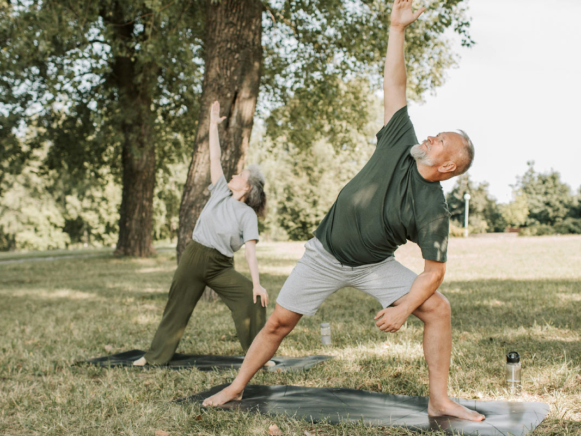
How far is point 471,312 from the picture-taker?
24.0ft

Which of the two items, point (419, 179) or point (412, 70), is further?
point (412, 70)

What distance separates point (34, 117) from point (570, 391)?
59.5ft

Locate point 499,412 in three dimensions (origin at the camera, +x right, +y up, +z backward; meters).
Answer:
(1.39, -1.29, -3.45)

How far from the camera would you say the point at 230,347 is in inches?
228

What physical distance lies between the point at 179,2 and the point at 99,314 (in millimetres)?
5723

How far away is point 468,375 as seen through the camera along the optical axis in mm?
4232

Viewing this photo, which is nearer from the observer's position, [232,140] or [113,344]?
[113,344]

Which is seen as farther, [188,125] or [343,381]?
[188,125]

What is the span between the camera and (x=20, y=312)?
910 centimetres

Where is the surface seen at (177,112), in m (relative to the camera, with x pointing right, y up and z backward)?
(-3.93, 3.66, -18.22)

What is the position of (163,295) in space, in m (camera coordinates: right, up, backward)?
(-2.48, -1.52, -10.27)

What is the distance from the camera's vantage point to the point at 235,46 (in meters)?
8.64

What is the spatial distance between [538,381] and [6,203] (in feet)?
160

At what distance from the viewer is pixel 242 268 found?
16.1 meters

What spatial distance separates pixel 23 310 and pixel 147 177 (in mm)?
9985

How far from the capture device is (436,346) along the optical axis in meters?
3.32

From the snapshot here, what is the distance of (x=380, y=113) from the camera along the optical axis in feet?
112

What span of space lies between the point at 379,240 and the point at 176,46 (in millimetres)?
9600

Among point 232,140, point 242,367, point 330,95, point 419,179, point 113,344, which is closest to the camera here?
point 419,179

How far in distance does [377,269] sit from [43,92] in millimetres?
16099

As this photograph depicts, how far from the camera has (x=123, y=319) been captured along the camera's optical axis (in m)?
7.82

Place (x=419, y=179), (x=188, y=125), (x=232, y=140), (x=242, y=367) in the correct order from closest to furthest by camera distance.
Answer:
(x=419, y=179)
(x=242, y=367)
(x=232, y=140)
(x=188, y=125)
